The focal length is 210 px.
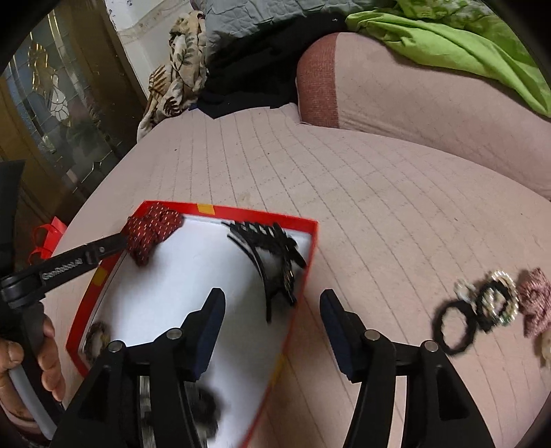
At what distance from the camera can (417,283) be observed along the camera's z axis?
167mm

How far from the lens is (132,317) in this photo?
0.19 meters

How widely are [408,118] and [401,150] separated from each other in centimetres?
8.8

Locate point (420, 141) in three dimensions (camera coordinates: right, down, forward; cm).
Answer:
(29.2, -18.9, 30.8)

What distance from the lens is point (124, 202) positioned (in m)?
0.36

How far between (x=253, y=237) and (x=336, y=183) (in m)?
0.14

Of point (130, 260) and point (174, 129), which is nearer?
point (130, 260)

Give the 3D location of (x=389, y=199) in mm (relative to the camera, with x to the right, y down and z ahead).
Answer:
(145, -47, 231)

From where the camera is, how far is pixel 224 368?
154 millimetres

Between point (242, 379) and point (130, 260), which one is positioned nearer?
point (242, 379)

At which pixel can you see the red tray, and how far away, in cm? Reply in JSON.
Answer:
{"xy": [312, 248], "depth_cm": 18.4}

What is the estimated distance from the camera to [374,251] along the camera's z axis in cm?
19.7

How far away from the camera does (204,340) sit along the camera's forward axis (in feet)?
0.25

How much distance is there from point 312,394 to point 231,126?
0.48m

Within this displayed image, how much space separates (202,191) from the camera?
1.013 feet

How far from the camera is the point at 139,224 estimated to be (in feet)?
0.75

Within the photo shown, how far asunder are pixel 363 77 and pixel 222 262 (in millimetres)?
398

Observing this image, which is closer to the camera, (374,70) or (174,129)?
(374,70)
